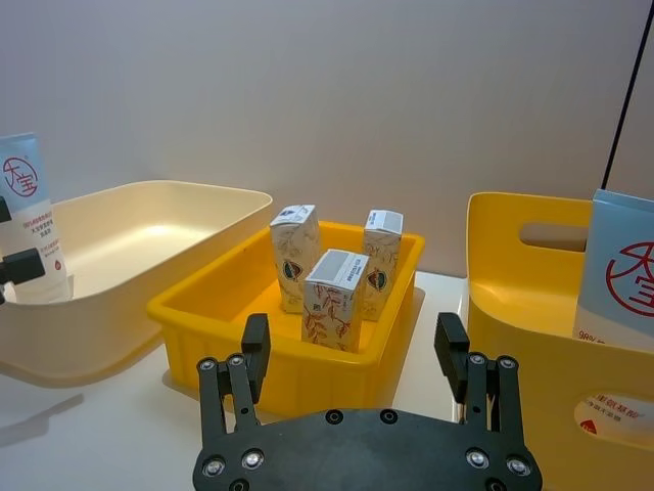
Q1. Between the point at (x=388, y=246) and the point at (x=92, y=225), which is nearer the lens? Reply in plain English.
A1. In the depth comparison of the point at (x=92, y=225) and the point at (x=388, y=246), the closer one is the point at (x=388, y=246).

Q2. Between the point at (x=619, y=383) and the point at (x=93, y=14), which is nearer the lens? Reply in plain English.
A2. In the depth comparison of the point at (x=93, y=14) and the point at (x=619, y=383), the closer one is the point at (x=619, y=383).

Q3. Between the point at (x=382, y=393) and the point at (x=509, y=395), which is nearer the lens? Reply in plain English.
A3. In the depth comparison of the point at (x=509, y=395) and the point at (x=382, y=393), the closer one is the point at (x=509, y=395).

